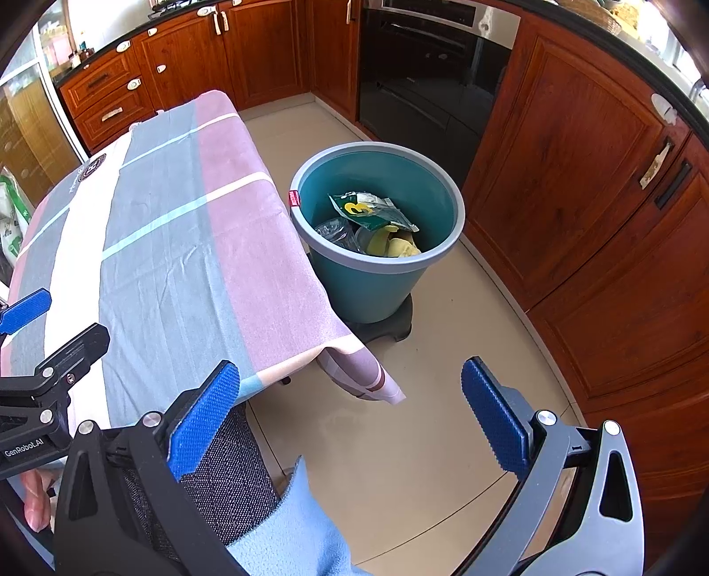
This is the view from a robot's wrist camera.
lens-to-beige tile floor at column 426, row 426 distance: 59.6 cm.
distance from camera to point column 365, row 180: 44.7 cm.
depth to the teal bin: 35.1 cm.
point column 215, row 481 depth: 17.3 cm.
